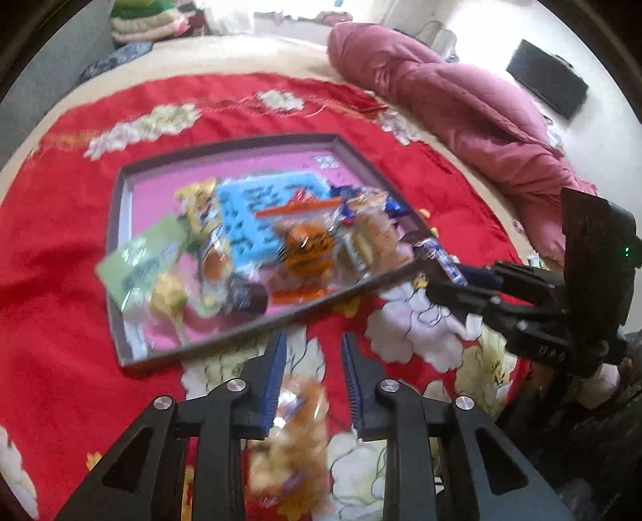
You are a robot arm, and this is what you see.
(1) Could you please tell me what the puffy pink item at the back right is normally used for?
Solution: Keeping warm in bed
(2) How far is it from the point at (248, 344) over to the snack tray at (120, 209)?
Solution: 19 cm
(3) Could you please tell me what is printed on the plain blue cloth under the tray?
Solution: The cloth under the tray is actually red, with a pattern of pale flowers.
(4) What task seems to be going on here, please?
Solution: Sorting packaged snacks with grippers
(5) How far off is the point at (249, 109) from whoever took this picture?
Solution: 35 cm
(6) Compute the depth of the snack tray at (120, 209) in camera coordinates.
Solution: 19 cm
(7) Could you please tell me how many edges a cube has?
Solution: Twelve edges
